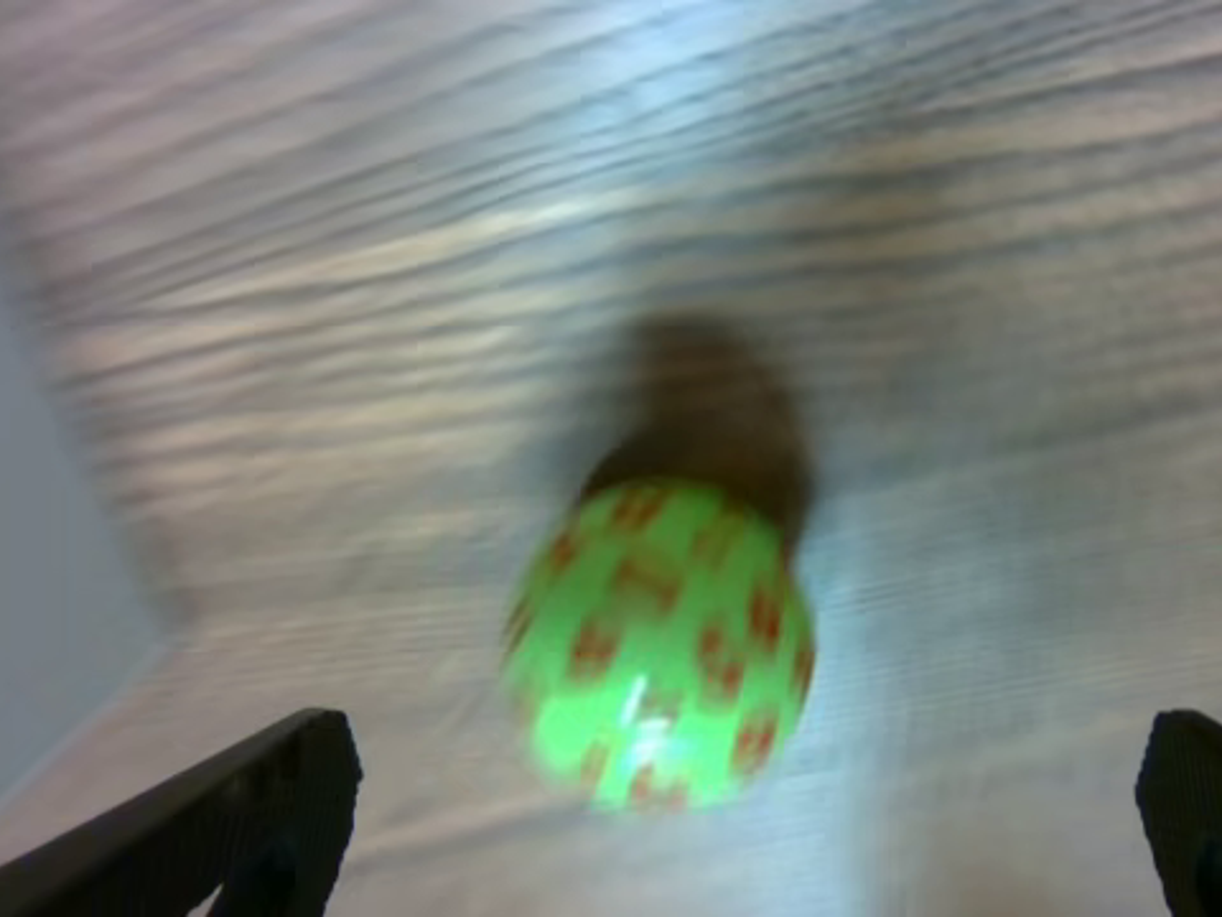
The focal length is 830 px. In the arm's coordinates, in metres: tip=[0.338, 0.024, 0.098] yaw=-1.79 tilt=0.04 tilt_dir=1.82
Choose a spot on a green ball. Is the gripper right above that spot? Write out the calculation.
Green ball: at (660, 650)
Spot straight below the gripper: (754, 408)
Offset right in the picture: about -0.014 m
Offset up in the picture: about -0.023 m
Picture right, in the arm's axes = (cos(yaw), sin(yaw)) = (cos(-1.79), sin(-1.79)) = (-0.217, -0.976)
Picture up, in the arm's axes = (-sin(yaw), cos(yaw)) = (0.976, -0.217)
Move = offset right * picture right + offset up * picture up = -0.014 * (-0.217, -0.976) + (-0.023) * (0.976, -0.217) = (-0.019, 0.019) m
Target = tip + move = (0.338, 0.024) + (-0.019, 0.019) = (0.319, 0.043) m
Length of the move = sqrt((-0.019)^2 + 0.019^2) = 0.027 m
Lined up (within 0.02 m)? 0.027 >= 0.02, so no
